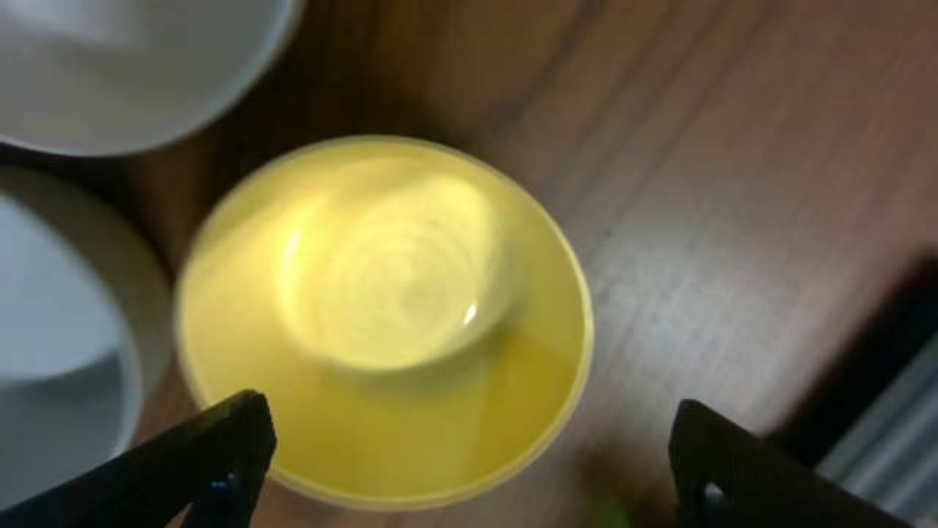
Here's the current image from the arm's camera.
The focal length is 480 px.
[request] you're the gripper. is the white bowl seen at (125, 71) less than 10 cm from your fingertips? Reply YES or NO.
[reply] NO
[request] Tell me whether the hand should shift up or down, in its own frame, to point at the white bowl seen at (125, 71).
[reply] up
